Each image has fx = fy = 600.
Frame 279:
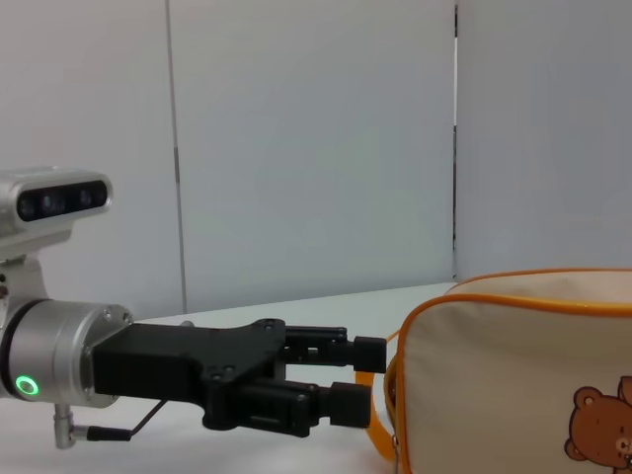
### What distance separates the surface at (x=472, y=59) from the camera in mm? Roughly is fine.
854

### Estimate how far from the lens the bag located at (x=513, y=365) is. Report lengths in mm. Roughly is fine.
332

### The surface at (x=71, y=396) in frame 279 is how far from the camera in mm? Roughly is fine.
343

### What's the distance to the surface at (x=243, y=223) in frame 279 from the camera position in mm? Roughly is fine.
832

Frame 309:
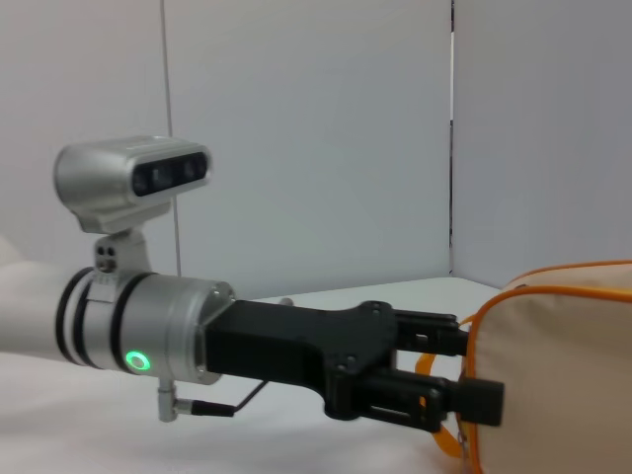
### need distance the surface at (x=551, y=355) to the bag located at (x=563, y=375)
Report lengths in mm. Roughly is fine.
11

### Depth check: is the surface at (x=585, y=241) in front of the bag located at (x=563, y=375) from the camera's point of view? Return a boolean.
False

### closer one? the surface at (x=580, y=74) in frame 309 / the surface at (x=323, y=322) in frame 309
surface at (x=323, y=322) in frame 309

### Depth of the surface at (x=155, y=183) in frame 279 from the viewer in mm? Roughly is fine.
784

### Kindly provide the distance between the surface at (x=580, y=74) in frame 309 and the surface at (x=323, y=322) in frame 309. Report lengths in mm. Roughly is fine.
494

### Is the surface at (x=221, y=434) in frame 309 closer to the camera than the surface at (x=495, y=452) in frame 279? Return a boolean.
False

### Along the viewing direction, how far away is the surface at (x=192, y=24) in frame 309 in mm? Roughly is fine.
767

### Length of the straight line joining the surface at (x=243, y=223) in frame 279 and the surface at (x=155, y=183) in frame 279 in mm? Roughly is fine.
129

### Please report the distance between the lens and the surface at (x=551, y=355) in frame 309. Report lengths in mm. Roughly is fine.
316

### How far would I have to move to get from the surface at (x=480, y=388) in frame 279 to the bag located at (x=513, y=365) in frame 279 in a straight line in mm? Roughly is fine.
23

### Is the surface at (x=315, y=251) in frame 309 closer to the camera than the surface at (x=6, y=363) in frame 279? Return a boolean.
False

